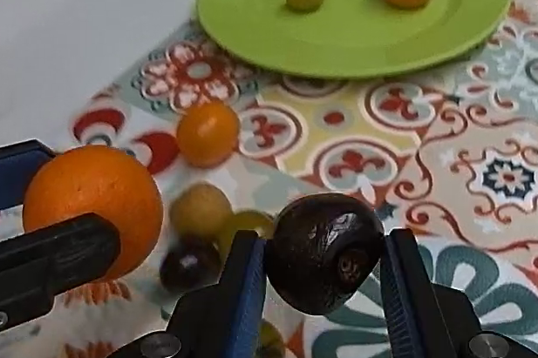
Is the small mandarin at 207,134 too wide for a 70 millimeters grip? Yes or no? No.
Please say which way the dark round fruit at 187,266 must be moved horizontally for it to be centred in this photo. Right.
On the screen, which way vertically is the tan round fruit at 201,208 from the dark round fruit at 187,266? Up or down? Up.
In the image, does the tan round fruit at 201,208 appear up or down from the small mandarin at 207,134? Down.
